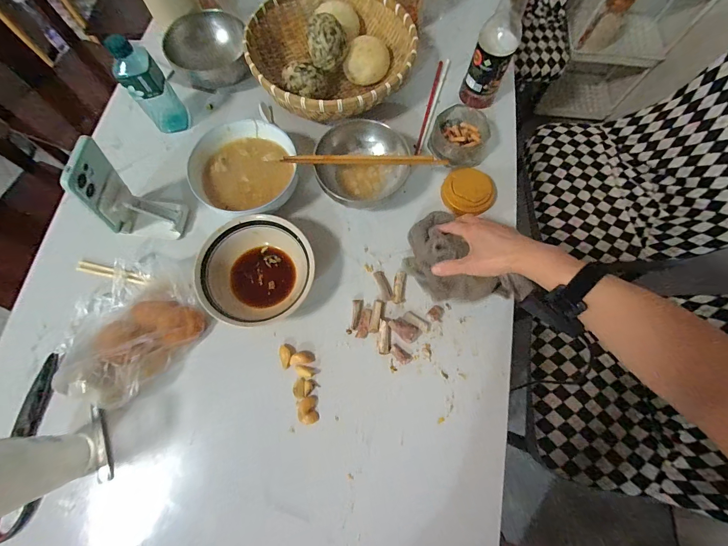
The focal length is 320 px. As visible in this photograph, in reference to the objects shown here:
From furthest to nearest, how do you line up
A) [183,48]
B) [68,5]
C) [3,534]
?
[68,5] → [183,48] → [3,534]

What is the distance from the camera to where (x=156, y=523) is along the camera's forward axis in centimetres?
43.0

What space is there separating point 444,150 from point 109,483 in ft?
2.33

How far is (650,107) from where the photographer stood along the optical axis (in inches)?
35.95

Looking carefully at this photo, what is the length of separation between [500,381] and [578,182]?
71.2cm

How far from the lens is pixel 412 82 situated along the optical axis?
66.7 cm

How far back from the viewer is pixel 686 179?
0.81 meters

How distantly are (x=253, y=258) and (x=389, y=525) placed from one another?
0.42 meters

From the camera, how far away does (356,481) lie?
0.44m

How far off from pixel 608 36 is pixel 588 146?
65.5cm

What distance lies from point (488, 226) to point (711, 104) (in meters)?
0.83

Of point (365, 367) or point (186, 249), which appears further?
point (186, 249)

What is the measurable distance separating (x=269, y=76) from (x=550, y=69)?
0.97 metres

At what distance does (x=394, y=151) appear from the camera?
0.53 m

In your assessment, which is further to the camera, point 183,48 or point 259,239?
point 183,48

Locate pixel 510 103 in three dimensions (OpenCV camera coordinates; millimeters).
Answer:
(284, -328, 627)

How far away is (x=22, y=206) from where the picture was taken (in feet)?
3.40

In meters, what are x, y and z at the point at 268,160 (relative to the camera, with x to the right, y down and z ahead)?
(-0.165, -0.196, 0.564)

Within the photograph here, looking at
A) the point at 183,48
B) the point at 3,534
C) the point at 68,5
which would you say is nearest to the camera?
the point at 3,534

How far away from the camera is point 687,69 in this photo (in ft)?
3.91

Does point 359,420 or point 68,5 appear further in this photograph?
point 68,5

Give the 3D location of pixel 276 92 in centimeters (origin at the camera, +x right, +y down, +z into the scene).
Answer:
(-14.6, -30.3, 54.3)

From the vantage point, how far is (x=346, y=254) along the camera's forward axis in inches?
21.48
